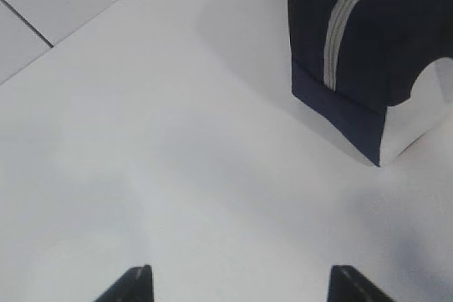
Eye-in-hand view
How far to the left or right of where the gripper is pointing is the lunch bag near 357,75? 9.8cm right
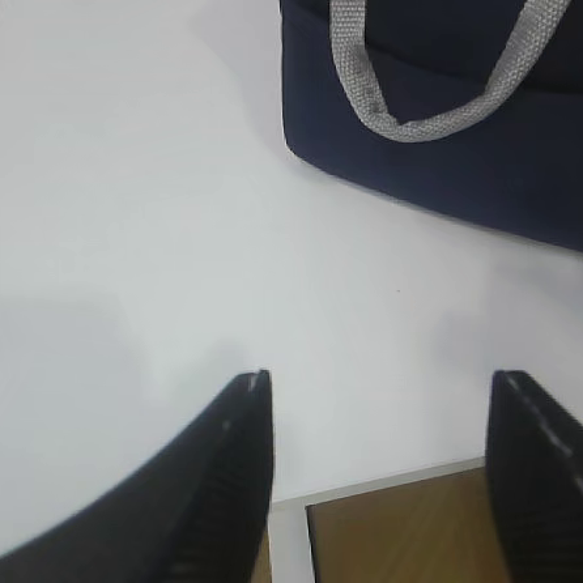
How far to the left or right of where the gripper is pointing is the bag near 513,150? 6.2cm right
